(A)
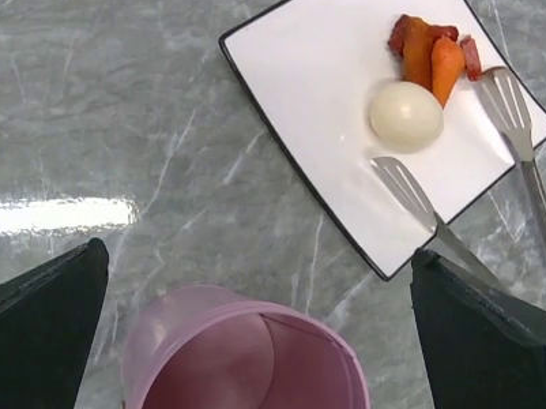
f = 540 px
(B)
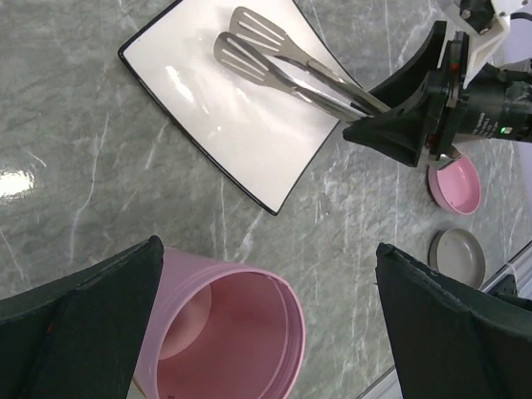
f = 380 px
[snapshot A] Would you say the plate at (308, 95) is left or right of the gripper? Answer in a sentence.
I'd say right.
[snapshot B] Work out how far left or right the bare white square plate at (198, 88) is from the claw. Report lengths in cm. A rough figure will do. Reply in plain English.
For the bare white square plate at (198, 88): 8 centimetres to the left.
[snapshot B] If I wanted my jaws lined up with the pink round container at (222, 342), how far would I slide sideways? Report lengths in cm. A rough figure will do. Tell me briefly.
About 5 centimetres to the left, I think.
